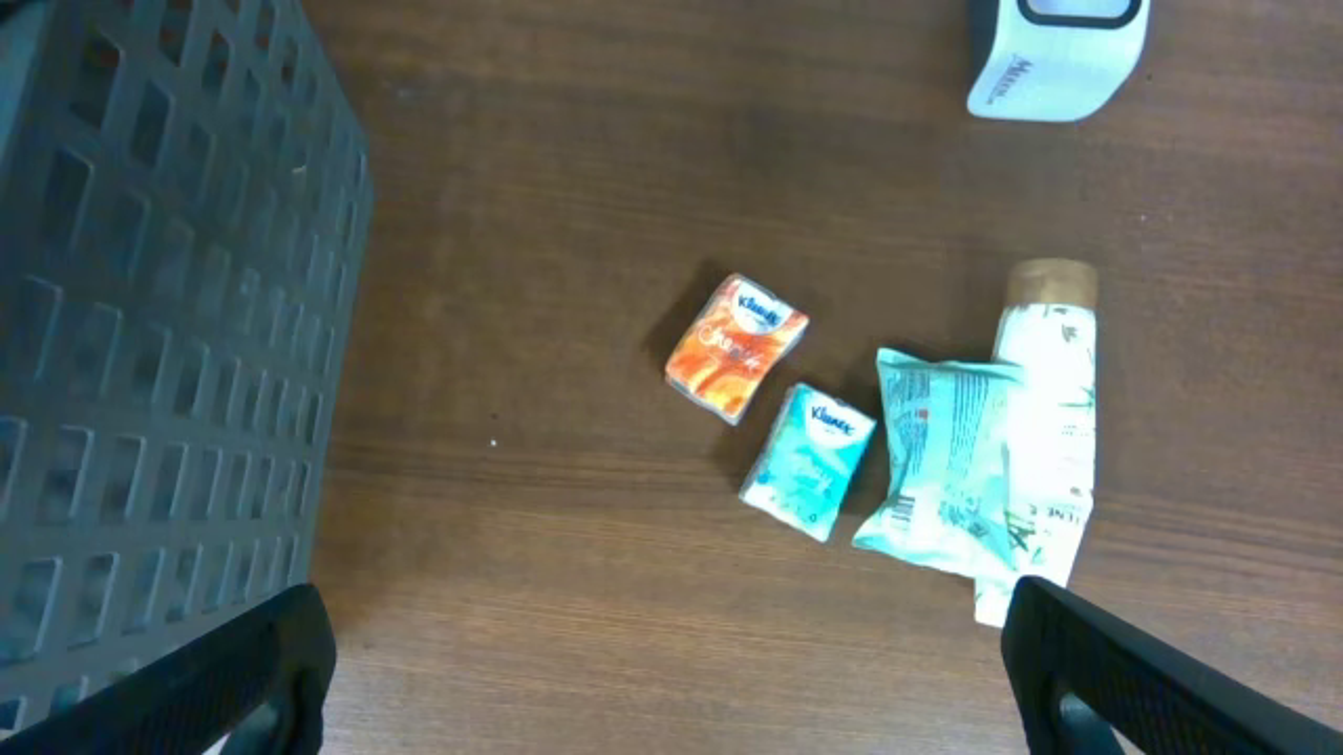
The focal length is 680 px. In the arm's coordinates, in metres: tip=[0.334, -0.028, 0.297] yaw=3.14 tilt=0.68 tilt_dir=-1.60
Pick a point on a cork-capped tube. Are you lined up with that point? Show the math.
Cork-capped tube: pixel (1046, 282)
Where the gripper would land if lowered straight down: (657, 555)
Error right in the image ≈ 0.221 m
Error up in the image ≈ 0.154 m
Image right, in the arm's axes = (cos(yaw), sin(yaw)) = (cos(3.14), sin(3.14)) = (-1.000, 0.002)
Image up, in the arm's axes = (-sin(yaw), cos(yaw)) = (-0.002, -1.000)
Move = error right × image right + error up × image up = 0.221 × (-1.000, 0.002) + 0.154 × (-0.002, -1.000) = (-0.221, -0.154) m
Target = tip + move = (0.334, -0.028) + (-0.221, -0.154) = (0.113, -0.182) m
Distance to move = √((-0.221)² + (-0.154)²) = 0.269 m
Lined up (within 0.02 m)? 0.269 ≥ 0.02, so no
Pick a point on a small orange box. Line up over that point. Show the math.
Small orange box: pixel (743, 334)
Where the gripper would land if lowered straight down: (657, 555)
Error right in the image ≈ 0.048 m
Error up in the image ≈ 0.125 m
Image right, in the arm's axes = (cos(yaw), sin(yaw)) = (cos(3.14), sin(3.14)) = (-1.000, 0.002)
Image up, in the arm's axes = (-sin(yaw), cos(yaw)) = (-0.002, -1.000)
Move = error right × image right + error up × image up = 0.048 × (-1.000, 0.002) + 0.125 × (-0.002, -1.000) = (-0.048, -0.125) m
Target = tip + move = (0.334, -0.028) + (-0.048, -0.125) = (0.286, -0.153) m
Distance to move = √((-0.048)² + (-0.125)²) = 0.134 m
Lined up to begin with (within 0.02 m)? 0.134 ≥ 0.02, so no
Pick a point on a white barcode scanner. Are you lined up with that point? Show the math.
White barcode scanner: pixel (1056, 49)
Where the gripper would land if lowered straight down: (657, 555)
Error right in the image ≈ 0.233 m
Error up in the image ≈ 0.294 m
Image right, in the arm's axes = (cos(yaw), sin(yaw)) = (cos(3.14), sin(3.14)) = (-1.000, 0.002)
Image up, in the arm's axes = (-sin(yaw), cos(yaw)) = (-0.002, -1.000)
Move = error right × image right + error up × image up = 0.233 × (-1.000, 0.002) + 0.294 × (-0.002, -1.000) = (-0.234, -0.294) m
Target = tip + move = (0.334, -0.028) + (-0.234, -0.294) = (0.100, -0.322) m
Distance to move = √((-0.234)² + (-0.294)²) = 0.376 m
Lined up (within 0.02 m)? 0.376 ≥ 0.02, so no
